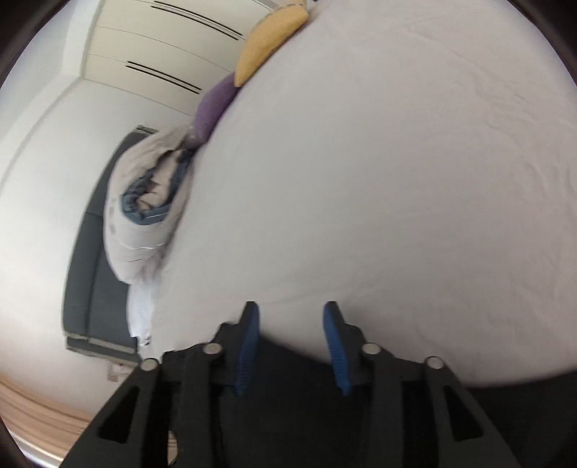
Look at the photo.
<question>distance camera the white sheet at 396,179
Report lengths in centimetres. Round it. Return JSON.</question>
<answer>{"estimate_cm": 11}</answer>
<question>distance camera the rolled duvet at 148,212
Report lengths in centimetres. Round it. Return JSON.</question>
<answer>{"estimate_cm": 64}</answer>
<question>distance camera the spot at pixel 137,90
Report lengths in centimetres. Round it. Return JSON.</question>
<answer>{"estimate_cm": 163}</answer>
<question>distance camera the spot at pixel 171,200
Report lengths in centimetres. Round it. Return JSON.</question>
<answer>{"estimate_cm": 74}</answer>
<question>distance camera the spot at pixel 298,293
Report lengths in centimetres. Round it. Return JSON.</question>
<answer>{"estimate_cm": 15}</answer>
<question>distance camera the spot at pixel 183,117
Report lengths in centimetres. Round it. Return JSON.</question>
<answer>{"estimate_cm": 207}</answer>
